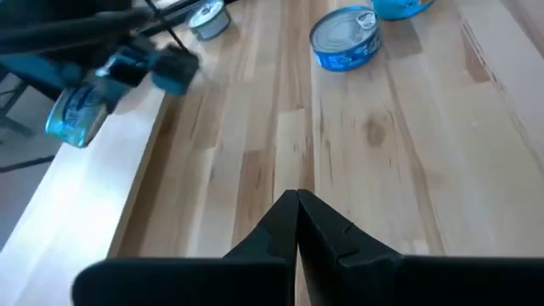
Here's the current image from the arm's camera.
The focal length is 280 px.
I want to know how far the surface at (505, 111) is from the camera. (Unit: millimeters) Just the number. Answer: 240
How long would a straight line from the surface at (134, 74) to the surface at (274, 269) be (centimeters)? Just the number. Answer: 26.3
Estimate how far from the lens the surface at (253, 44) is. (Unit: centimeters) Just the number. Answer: 46.2
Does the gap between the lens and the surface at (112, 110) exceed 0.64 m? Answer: No.
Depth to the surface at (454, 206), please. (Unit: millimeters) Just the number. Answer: 216
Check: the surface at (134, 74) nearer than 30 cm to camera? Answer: Yes.
